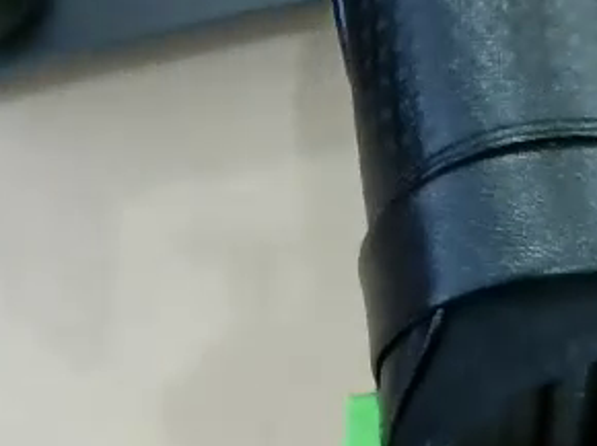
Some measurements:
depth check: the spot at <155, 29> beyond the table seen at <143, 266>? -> no
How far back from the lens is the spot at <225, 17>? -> around 34.3 centimetres
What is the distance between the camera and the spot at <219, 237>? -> around 40.0 centimetres
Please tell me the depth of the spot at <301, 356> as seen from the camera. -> around 39.3 centimetres
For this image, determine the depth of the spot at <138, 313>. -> around 39.6 centimetres
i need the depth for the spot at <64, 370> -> around 39.4 centimetres
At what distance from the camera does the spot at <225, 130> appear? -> around 40.5 centimetres
